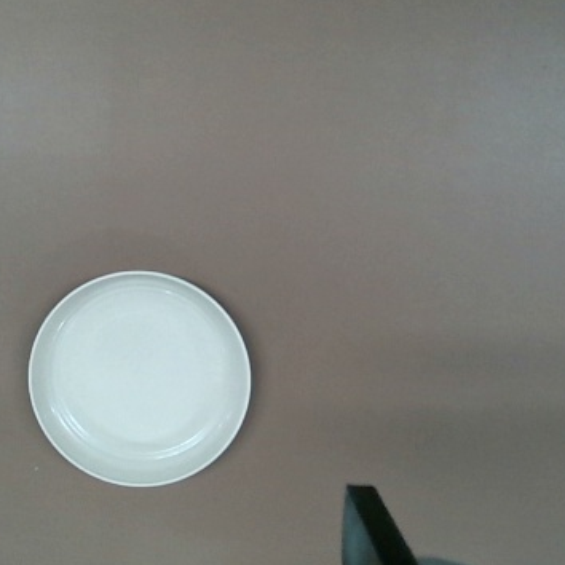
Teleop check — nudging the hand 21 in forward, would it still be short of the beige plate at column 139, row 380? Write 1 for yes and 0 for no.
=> 0
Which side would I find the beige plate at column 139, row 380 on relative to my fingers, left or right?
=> Left.
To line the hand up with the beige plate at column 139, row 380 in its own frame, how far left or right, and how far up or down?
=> Left 1.9 in, then down 3.3 in.
